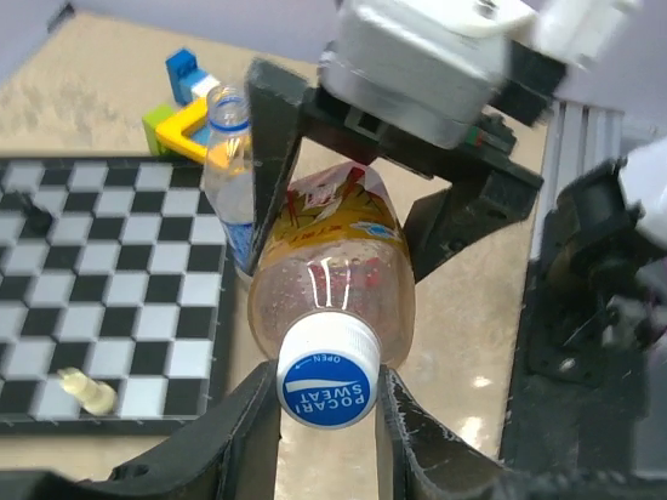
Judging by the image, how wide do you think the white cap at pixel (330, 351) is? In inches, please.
approx. 1.1 in
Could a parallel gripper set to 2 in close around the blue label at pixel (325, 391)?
yep
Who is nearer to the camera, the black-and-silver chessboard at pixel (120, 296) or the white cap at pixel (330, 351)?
the white cap
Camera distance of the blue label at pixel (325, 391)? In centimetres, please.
approx. 12.9 cm
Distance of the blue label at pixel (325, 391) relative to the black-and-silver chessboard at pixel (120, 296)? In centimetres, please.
approx. 38.4 cm
